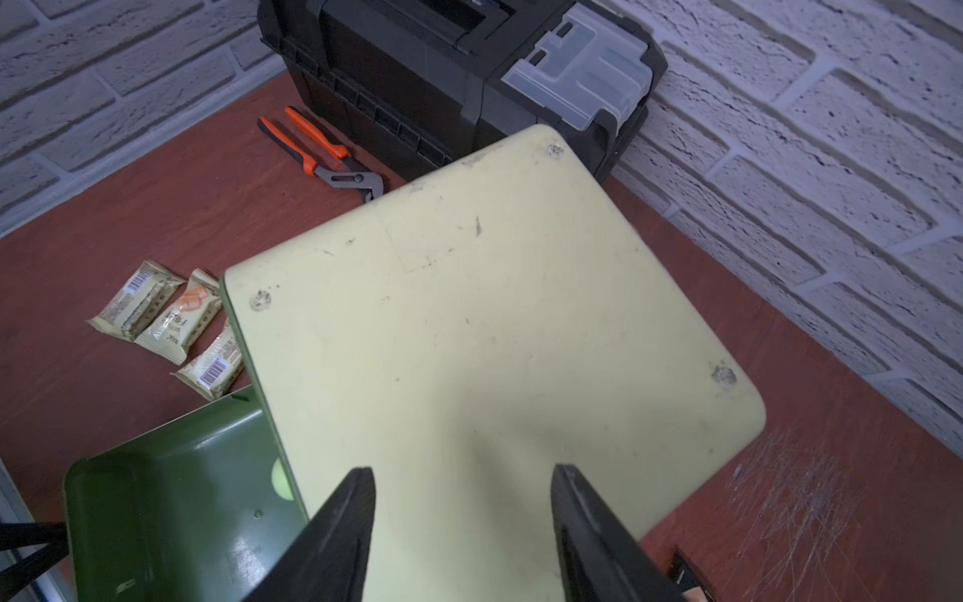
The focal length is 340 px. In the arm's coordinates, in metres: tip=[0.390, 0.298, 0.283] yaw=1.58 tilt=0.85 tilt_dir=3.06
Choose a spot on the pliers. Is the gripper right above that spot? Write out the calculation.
Pliers: pixel (359, 178)
Spot straight below the gripper: (457, 474)
Offset right in the picture ≈ -0.117 m
Offset up in the picture ≈ 0.305 m
Picture right, in the arm's axes = (cos(yaw), sin(yaw)) = (cos(1.58), sin(1.58)) = (-0.009, 1.000)
Picture up, in the arm's axes = (-sin(yaw), cos(yaw)) = (-1.000, -0.009)
Move = offset right * picture right + offset up * picture up = -0.117 * (-0.009, 1.000) + 0.305 * (-1.000, -0.009) = (-0.304, -0.120) m
Target = tip + move = (0.390, 0.298) + (-0.304, -0.120) = (0.086, 0.178) m
Distance to move = sqrt((-0.304)^2 + (-0.120)^2) = 0.327 m
Lined up (within 0.02 m)? 0.327 >= 0.02, so no
